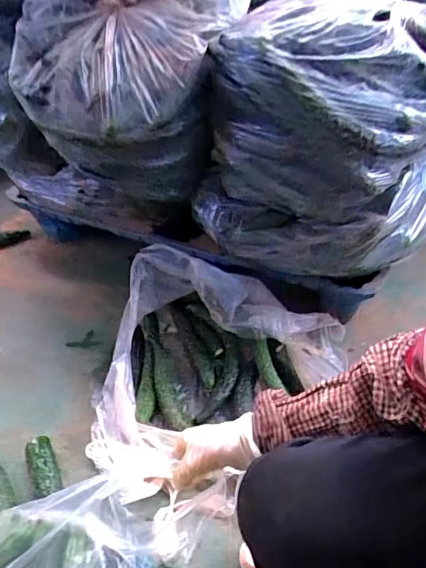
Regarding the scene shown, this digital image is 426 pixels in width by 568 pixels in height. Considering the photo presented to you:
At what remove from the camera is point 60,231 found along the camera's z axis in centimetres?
133.7

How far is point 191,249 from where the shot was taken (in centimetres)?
110.3

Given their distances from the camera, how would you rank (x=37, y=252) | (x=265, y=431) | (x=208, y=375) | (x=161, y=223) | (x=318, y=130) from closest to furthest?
(x=265, y=431), (x=318, y=130), (x=208, y=375), (x=161, y=223), (x=37, y=252)

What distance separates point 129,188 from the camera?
3.177 feet

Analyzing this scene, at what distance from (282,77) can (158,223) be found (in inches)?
20.44

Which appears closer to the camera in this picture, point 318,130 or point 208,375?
point 318,130

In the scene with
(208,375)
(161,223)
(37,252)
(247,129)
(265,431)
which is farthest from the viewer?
(37,252)

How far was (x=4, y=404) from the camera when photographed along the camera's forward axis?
0.933 m

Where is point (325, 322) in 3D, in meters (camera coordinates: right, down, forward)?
(0.251, 0.089, 0.976)

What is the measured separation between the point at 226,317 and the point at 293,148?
0.347 metres

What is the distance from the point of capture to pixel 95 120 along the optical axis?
83.6 centimetres

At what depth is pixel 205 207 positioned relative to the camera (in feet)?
3.226

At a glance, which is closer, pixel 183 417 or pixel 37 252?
pixel 183 417

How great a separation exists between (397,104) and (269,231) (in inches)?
11.85

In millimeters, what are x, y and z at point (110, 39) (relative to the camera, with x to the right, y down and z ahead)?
(-168, -398, 834)

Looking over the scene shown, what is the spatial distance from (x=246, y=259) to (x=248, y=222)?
91 mm

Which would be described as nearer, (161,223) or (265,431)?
(265,431)

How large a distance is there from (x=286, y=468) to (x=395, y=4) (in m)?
0.796

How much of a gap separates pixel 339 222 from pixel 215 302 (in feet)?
0.947

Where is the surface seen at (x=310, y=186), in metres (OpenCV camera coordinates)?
(0.172, -0.164, 0.810)

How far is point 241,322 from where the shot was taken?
0.937m

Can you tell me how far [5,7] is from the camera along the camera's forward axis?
37.91 inches

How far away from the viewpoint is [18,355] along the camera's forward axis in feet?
3.469
